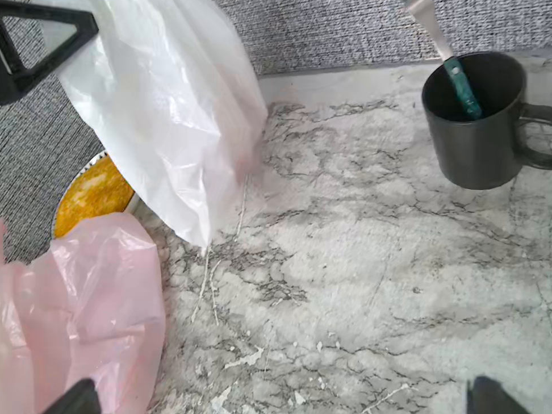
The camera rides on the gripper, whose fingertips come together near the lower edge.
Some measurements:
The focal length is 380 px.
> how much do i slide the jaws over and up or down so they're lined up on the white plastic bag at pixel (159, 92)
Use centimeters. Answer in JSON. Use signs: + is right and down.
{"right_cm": -10.0, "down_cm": -1.5}
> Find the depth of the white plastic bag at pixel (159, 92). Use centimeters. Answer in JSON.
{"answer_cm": 30.2}
